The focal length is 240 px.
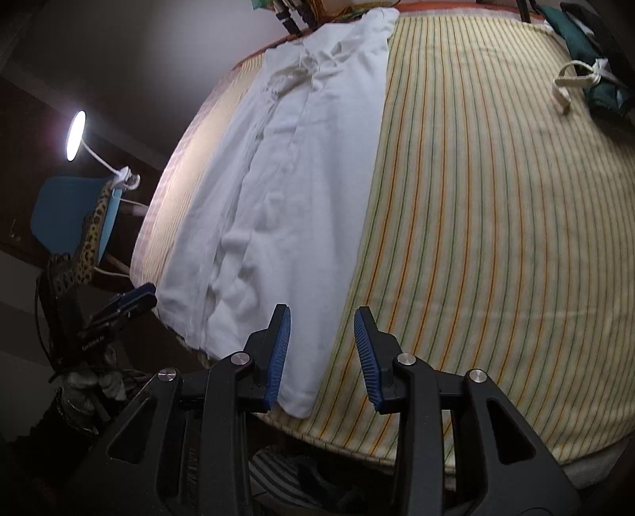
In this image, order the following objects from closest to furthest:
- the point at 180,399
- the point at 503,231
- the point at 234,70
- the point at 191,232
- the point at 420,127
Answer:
the point at 180,399 → the point at 503,231 → the point at 420,127 → the point at 191,232 → the point at 234,70

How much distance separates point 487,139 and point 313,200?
0.144 meters

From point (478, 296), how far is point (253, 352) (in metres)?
0.119

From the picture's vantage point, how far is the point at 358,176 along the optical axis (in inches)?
6.72

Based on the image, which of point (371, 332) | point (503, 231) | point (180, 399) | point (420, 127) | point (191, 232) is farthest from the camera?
point (191, 232)

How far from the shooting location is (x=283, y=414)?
14.6cm

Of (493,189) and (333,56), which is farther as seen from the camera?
(333,56)

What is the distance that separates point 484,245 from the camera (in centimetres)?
12.0

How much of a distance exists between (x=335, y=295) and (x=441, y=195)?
9.5cm

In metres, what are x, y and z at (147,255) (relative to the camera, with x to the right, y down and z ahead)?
(-0.287, 0.005, 0.347)

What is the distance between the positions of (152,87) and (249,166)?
3.175 feet

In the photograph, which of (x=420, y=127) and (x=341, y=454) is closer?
(x=341, y=454)

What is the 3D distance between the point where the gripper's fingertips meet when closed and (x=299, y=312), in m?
0.033

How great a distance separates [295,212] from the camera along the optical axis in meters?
0.192

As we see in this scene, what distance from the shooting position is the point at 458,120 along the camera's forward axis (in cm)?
14.9

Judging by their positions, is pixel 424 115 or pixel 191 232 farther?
pixel 191 232

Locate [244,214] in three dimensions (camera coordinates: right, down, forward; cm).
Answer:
(-6.7, -3.6, 22.3)

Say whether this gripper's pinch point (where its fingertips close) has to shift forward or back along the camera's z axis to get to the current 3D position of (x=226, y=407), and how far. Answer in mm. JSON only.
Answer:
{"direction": "back", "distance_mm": 75}

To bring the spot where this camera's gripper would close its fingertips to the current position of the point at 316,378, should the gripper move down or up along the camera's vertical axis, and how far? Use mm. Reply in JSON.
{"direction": "down", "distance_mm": 41}

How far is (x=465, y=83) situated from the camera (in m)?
0.154

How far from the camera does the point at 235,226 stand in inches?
8.76

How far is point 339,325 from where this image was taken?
0.150 meters

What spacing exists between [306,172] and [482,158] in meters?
0.142

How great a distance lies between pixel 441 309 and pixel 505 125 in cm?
15.0

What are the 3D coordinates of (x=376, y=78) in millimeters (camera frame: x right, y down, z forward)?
(62, -178, 200)

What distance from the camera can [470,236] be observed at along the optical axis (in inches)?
4.95

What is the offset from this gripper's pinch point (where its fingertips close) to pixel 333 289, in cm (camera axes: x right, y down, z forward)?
(1.0, -1.3, 2.3)
